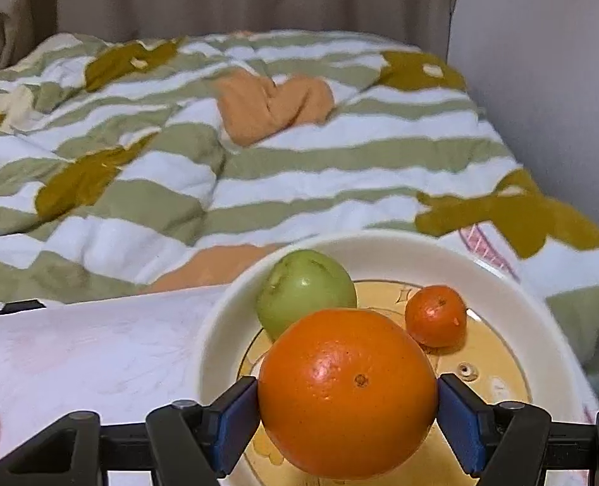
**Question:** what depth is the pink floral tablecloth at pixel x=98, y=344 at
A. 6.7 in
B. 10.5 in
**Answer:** B

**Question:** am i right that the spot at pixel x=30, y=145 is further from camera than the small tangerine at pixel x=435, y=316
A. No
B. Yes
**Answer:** B

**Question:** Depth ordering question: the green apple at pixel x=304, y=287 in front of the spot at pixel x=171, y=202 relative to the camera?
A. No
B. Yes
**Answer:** B

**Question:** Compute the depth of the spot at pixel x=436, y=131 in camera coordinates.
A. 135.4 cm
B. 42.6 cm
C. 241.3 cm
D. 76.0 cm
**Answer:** D

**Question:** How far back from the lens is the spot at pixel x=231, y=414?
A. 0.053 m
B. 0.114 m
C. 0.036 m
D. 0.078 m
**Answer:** B

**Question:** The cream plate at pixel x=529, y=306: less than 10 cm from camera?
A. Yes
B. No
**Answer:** B

